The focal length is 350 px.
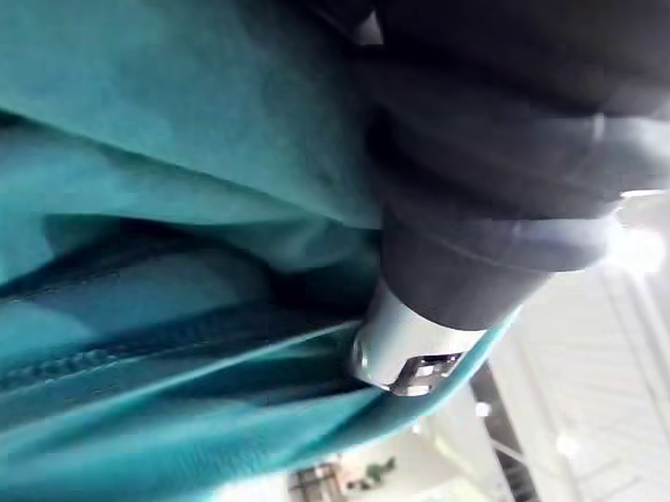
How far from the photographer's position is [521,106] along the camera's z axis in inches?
2.79

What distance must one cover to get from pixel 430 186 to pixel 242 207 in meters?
0.042

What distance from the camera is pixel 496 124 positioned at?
0.243 feet

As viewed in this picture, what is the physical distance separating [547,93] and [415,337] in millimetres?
66

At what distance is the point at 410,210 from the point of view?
0.210 ft

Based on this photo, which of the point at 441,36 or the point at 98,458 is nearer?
the point at 441,36

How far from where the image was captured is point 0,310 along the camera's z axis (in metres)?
0.085

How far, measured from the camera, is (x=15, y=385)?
0.099 meters

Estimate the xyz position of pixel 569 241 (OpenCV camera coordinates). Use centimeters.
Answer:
(4.5, -0.2, 6.4)

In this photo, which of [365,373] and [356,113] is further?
[365,373]

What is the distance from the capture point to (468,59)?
0.063 m

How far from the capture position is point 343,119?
0.221ft

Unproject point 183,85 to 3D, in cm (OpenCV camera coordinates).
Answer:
(-3.4, -3.7, 8.1)

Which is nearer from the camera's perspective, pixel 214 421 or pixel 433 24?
pixel 433 24

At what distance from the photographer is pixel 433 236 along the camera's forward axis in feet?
0.214

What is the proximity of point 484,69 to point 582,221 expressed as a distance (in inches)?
1.32

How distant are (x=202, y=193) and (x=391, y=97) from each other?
47 mm

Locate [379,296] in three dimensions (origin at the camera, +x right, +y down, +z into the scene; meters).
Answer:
(0.012, 0.012, 0.088)

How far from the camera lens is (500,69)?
0.062 metres

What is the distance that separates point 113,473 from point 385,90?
11.4 cm

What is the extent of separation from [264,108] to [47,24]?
0.047 m
